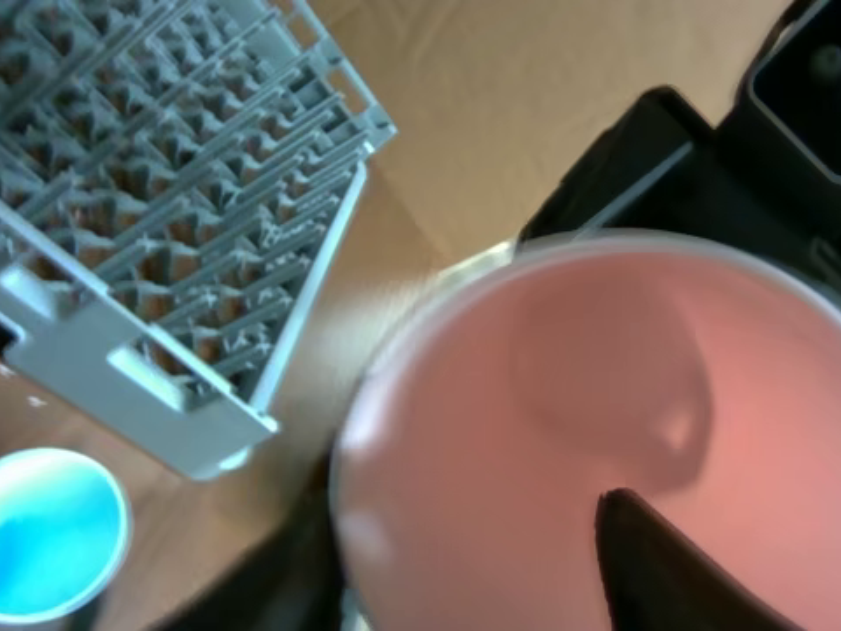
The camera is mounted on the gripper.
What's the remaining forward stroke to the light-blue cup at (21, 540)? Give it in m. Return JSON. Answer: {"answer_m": 0.151}
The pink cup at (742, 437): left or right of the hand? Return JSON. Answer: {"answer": "right"}
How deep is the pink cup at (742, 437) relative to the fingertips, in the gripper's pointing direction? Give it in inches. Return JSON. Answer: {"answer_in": 0.6}
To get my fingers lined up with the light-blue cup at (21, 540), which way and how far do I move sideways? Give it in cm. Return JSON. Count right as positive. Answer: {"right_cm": -24.7}
